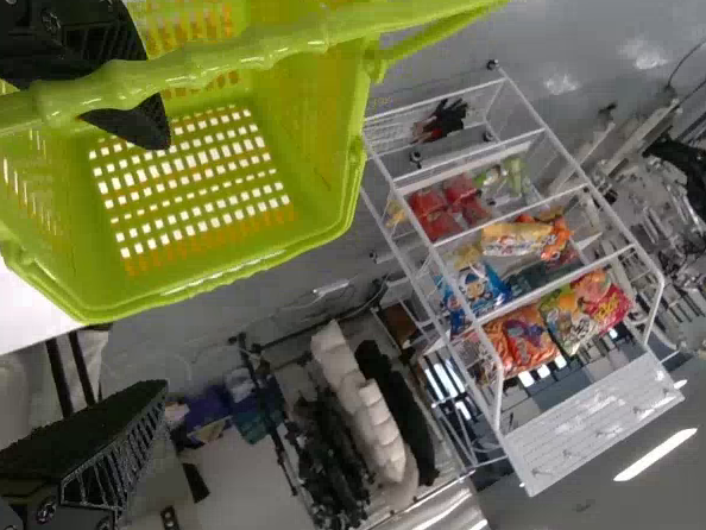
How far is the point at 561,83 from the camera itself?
235.2cm

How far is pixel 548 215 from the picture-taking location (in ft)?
5.720

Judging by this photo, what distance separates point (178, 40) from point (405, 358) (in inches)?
155.24

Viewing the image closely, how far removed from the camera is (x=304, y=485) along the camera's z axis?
9.916ft

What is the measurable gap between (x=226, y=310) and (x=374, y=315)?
1.581m

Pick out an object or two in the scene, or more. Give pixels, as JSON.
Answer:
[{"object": "handle", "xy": [213, 64]}]

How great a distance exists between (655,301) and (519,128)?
125.5cm

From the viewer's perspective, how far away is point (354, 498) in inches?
119.39

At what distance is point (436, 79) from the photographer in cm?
186.5

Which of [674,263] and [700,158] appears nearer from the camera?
[674,263]

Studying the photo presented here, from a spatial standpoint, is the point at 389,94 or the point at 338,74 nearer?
the point at 338,74

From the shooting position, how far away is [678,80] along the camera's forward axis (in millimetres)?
3003

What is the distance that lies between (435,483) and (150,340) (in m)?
2.255

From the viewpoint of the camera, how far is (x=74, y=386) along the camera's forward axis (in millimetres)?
2121

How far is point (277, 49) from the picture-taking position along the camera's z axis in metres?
0.216

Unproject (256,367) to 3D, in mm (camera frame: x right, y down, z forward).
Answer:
(-746, 793, 3601)

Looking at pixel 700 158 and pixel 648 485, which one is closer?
pixel 700 158

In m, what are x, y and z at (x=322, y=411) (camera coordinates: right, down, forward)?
(-0.199, 0.969, 3.079)
